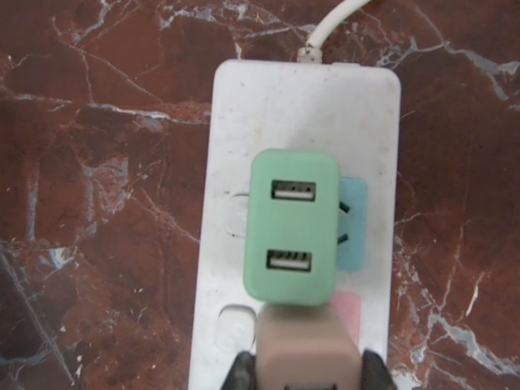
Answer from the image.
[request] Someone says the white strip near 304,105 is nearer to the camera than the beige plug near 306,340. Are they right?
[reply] no
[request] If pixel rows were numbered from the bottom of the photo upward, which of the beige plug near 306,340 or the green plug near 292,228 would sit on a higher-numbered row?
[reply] the green plug
